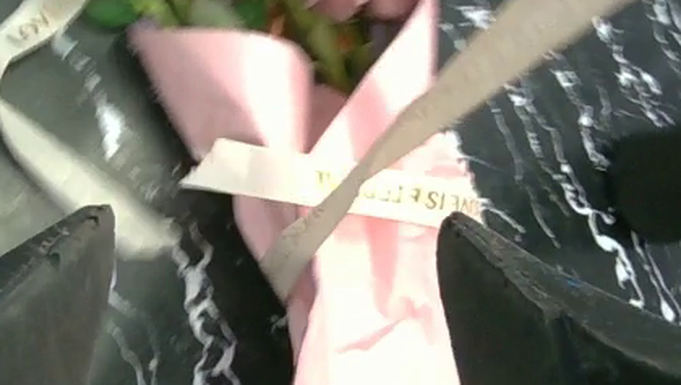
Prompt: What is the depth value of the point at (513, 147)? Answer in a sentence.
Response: The distance from the camera to the point at (513, 147) is 55.5 cm.

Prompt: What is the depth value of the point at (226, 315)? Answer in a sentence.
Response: The distance from the camera to the point at (226, 315) is 39.3 cm.

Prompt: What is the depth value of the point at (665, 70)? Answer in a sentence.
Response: The distance from the camera to the point at (665, 70) is 70.2 cm.

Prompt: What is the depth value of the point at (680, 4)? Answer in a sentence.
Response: The distance from the camera to the point at (680, 4) is 74.8 cm.

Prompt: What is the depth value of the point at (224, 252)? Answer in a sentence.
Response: The distance from the camera to the point at (224, 252) is 40.0 cm.

